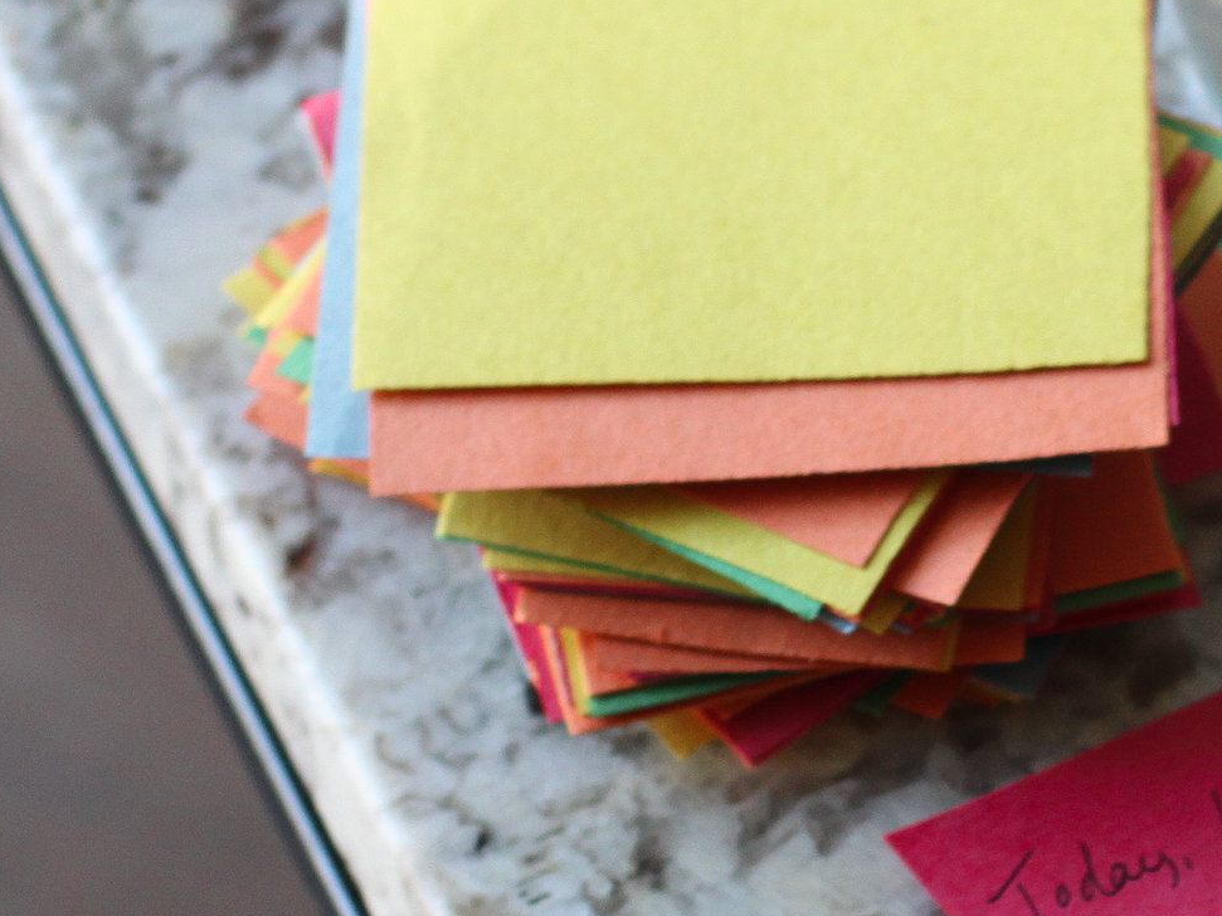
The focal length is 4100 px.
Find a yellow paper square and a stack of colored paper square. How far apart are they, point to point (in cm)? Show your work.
Yellow paper square: pixel (758, 131), depth ≈ 39.5 cm
Stack of colored paper square: pixel (777, 286), depth ≈ 38.4 cm
Offset across the image ≈ 1.5 cm
Depth offset = 39.5 - 38.4 = 1.1 cm
Distance = √(offset across the image² + depth offset²) = √(1.5² + 1.1²) = 1.9 cm
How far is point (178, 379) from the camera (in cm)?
41.5
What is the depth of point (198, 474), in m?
0.410
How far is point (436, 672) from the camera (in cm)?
39.8
